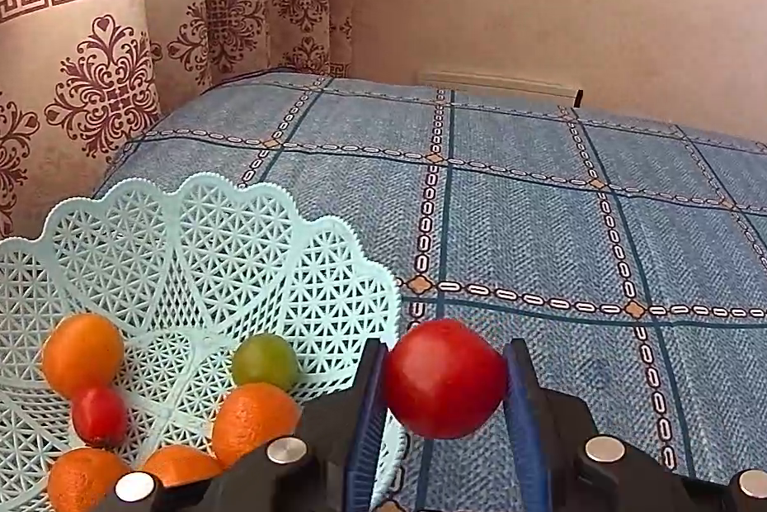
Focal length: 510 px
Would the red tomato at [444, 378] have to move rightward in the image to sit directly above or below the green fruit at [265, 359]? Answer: no
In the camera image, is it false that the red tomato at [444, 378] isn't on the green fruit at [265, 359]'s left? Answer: no
